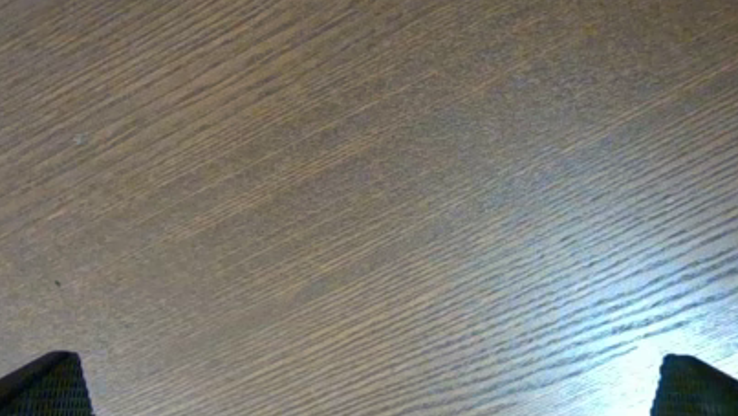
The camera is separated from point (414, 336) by 261 millimeters.
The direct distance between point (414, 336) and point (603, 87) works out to 129 millimeters.
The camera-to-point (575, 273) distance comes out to 252 millimeters.
